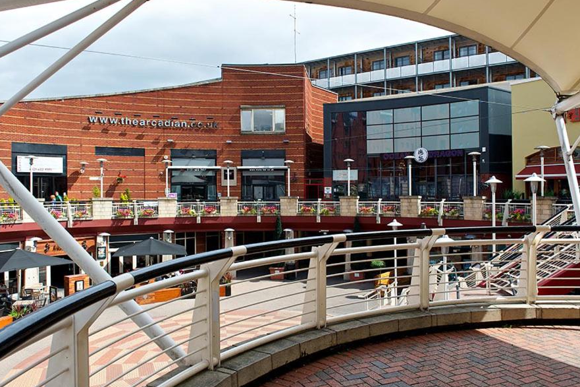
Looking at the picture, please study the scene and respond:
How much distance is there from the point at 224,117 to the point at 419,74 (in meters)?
18.3

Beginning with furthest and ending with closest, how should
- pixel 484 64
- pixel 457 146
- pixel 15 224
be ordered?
pixel 484 64 → pixel 457 146 → pixel 15 224

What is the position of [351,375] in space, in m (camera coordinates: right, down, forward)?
(0.47, 1.39, 3.70)

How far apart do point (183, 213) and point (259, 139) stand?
9.22 metres

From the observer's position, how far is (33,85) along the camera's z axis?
13.0 feet

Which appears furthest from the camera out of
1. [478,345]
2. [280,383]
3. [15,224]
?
[15,224]

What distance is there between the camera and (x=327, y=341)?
410cm

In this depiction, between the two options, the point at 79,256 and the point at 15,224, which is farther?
the point at 15,224

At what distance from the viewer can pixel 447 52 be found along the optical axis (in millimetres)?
41776

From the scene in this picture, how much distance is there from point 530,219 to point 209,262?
66.4ft

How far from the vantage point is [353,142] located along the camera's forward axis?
1356 inches

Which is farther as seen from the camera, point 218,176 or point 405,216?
point 218,176

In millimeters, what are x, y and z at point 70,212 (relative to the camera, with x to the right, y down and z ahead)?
(-11216, 975, 24747)

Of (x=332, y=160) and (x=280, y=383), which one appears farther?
(x=332, y=160)

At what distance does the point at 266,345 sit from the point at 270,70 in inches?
1268

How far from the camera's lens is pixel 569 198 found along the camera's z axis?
22.7 m

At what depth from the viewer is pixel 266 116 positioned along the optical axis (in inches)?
1371

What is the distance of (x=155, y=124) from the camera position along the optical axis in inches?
1300

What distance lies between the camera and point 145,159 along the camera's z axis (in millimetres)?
32653

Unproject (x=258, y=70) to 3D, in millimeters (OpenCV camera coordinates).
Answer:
(-2246, -8709, 34335)

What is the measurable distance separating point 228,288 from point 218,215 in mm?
10097

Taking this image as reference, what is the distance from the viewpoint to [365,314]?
4.71 metres

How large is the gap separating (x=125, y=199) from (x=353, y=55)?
1068 inches
